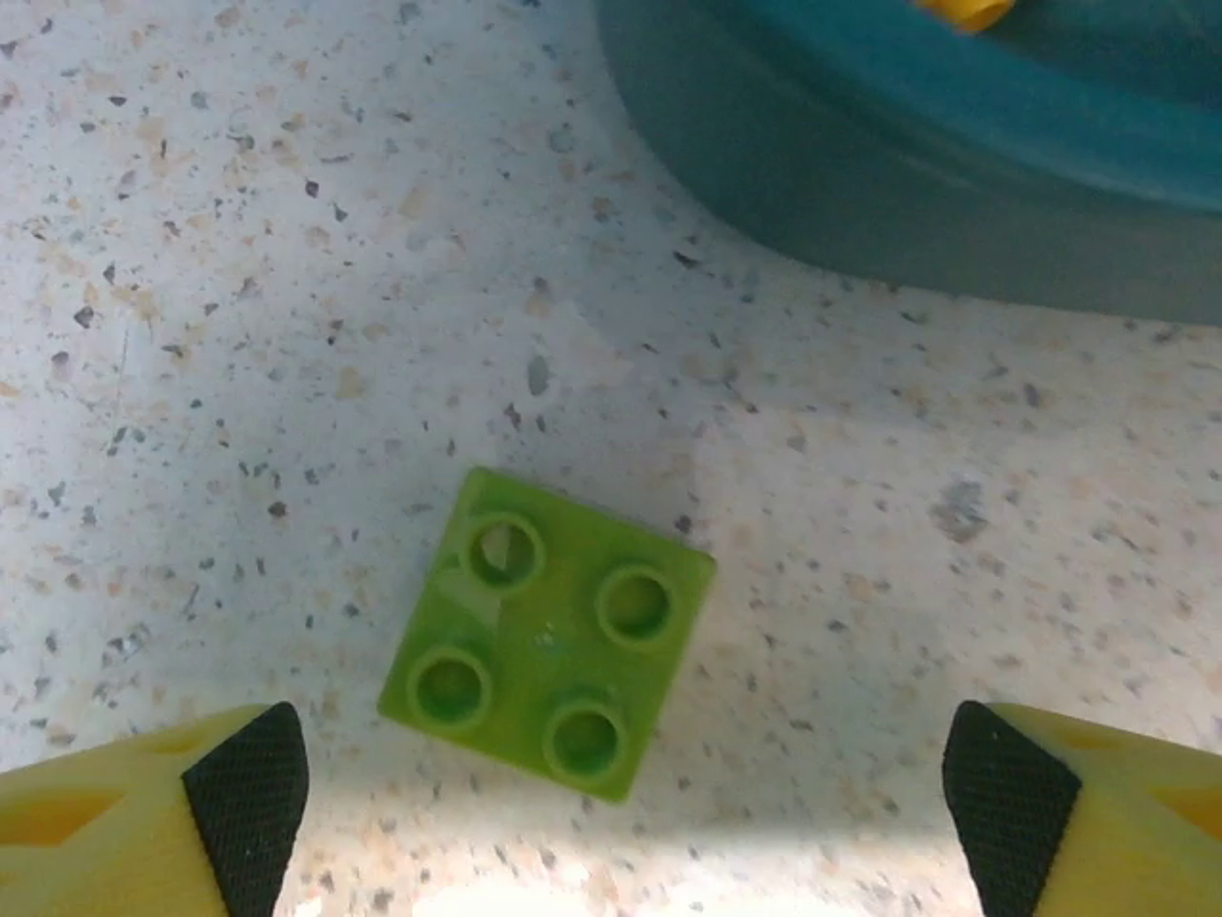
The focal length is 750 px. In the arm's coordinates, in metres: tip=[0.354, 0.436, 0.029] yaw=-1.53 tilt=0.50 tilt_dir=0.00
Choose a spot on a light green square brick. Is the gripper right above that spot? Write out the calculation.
Light green square brick: at (548, 631)
Spot straight below the gripper: (624, 743)
Error right in the picture ~ -0.008 m
Error up in the picture ~ 0.015 m
Picture right, in the arm's axes = (cos(yaw), sin(yaw)) = (cos(-1.53), sin(-1.53)) = (0.041, -0.999)
Picture up, in the arm's axes = (-sin(yaw), cos(yaw)) = (0.999, 0.041)
Move = error right * picture right + error up * picture up = -0.008 * (0.041, -0.999) + 0.015 * (0.999, 0.041) = (0.015, 0.009) m
New position = tip + move = (0.354, 0.436) + (0.015, 0.009) = (0.369, 0.445) m
Length of the move = sqrt(0.015**2 + 0.009**2) = 0.017 m
Lined up (within 0.02 m)? 0.017 < 0.02, so yes
